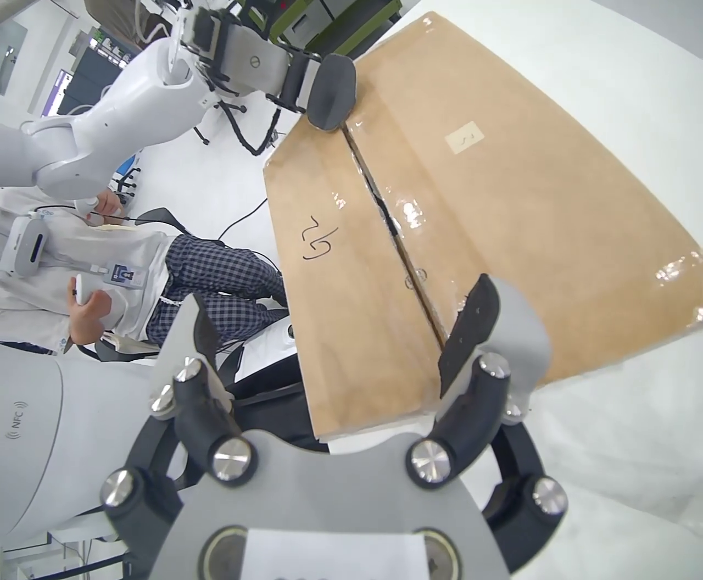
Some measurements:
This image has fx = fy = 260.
The distance between the lens and pixel x=414, y=391 is 15.9 cm.
Between the box at x=522, y=181 and pixel x=214, y=234, the one that comes first in depth is the box at x=522, y=181.
From the lens, pixel x=212, y=186 is about 204.5 cm away.
